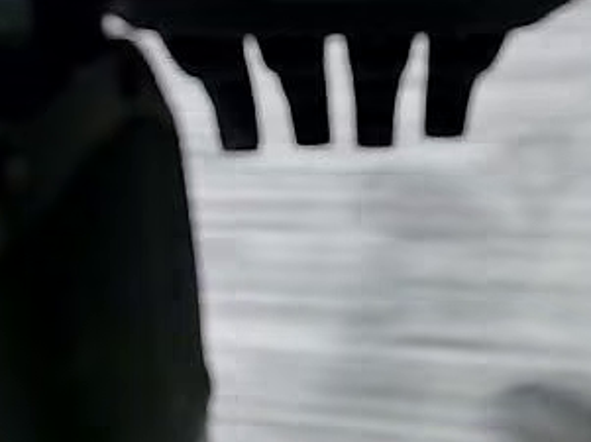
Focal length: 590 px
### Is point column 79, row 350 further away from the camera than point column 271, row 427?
no

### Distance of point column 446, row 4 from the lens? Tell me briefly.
Roughly 72 mm.

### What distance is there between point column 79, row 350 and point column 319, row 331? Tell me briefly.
Somewhere around 614 mm.

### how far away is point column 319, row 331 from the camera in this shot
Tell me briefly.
About 685 mm from the camera.

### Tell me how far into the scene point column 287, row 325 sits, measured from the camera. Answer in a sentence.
I'd estimate 703 mm.

